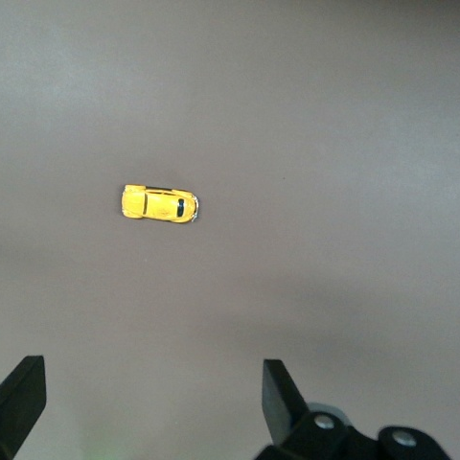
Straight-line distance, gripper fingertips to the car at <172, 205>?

Something like 14.3 in.

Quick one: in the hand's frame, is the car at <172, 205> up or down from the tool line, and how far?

Go 2.1 in up.

